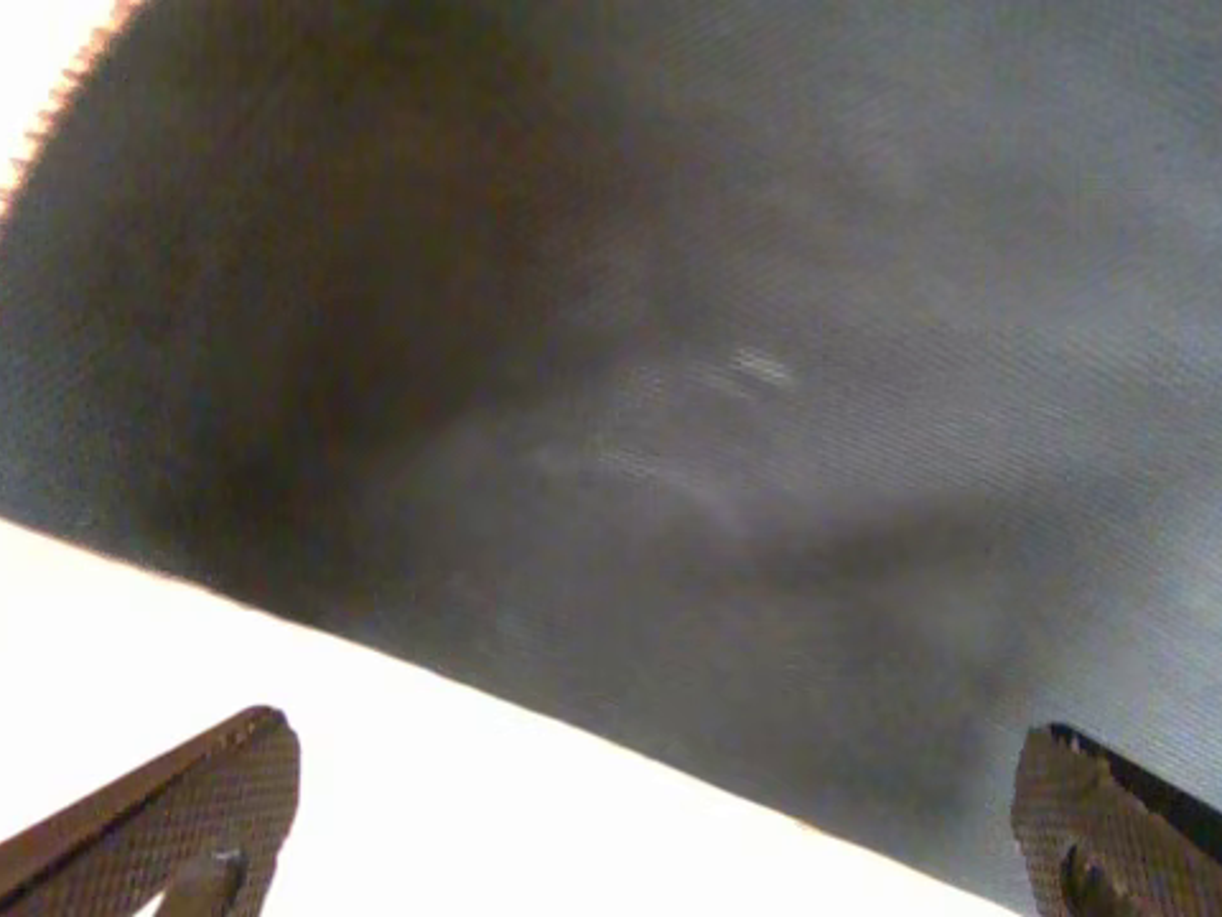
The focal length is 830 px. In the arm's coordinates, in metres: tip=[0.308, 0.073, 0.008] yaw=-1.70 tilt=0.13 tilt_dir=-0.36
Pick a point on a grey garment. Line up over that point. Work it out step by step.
Grey garment: at (803, 373)
Where the gripper would land: (653, 673)
Gap right in the picture ≈ 0.017 m
Gap up in the picture ≈ 0.042 m
Picture right, in the arm's axes = (cos(yaw), sin(yaw)) = (cos(-1.70), sin(-1.70)) = (-0.129, -0.992)
Picture up, in the arm's axes = (-sin(yaw), cos(yaw)) = (0.992, -0.129)
Move = gap right × picture right + gap up × picture up = 0.017 × (-0.129, -0.992) + 0.042 × (0.992, -0.129) = (0.039, -0.022) m
New position = tip + move = (0.308, 0.073) + (0.039, -0.022) = (0.347, 0.051) m
Distance to move = √(0.039² + (-0.022)²) = 0.045 m
Lined up before the move (within 0.02 m)? 0.045 ≥ 0.02, so no
